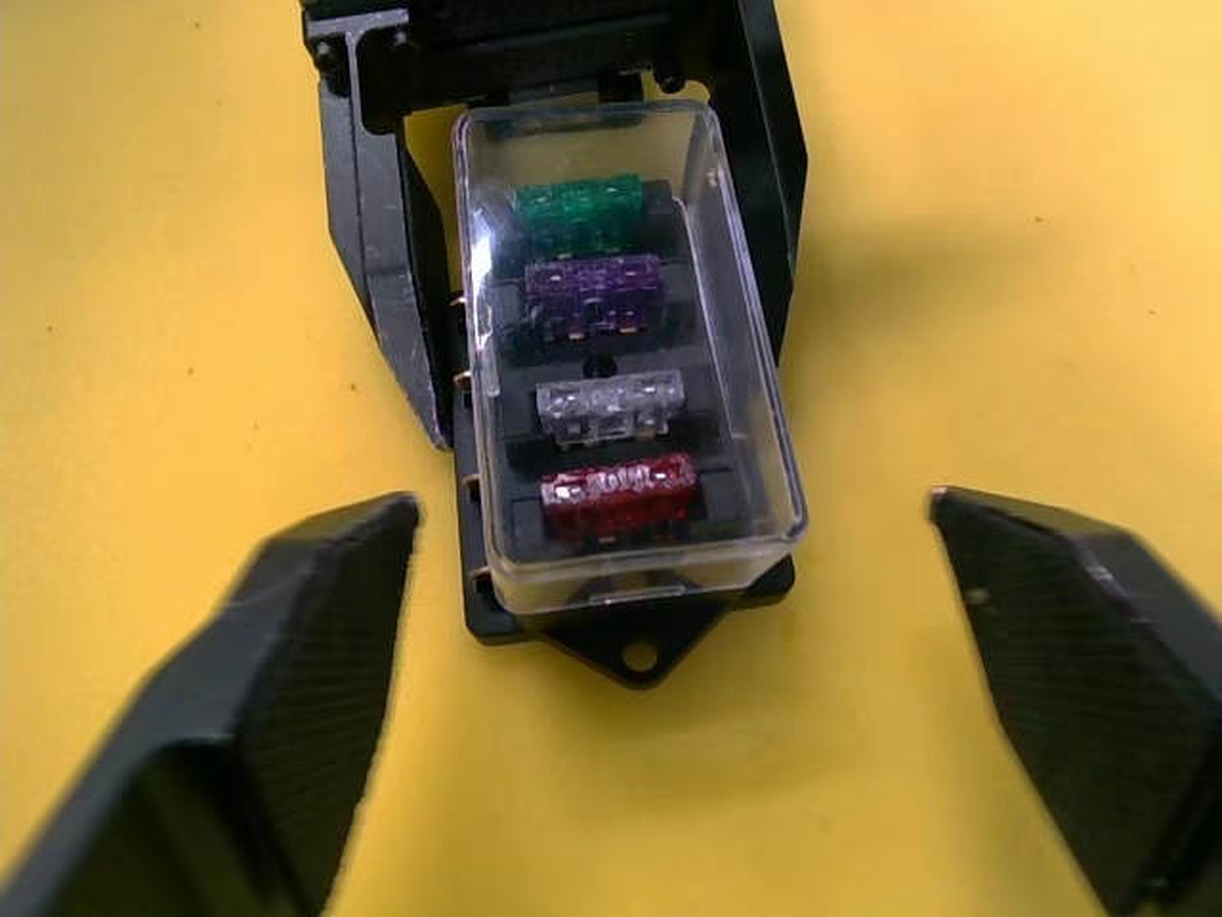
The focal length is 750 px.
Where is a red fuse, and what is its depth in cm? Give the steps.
Position in the image: (615, 495)
Endpoints: (546, 512), (698, 486)
Span in pixels = √((698 − 546)² + (512 − 486)²) = 154 px
True span ≈ 2.1 cm
Distance from the camera = focal length × true span ÷ span in pixels = 750 × 2.1 ÷ 154 = 10.2 cm
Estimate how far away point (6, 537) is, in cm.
11.8
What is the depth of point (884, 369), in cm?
13.4
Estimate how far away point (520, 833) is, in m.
0.099
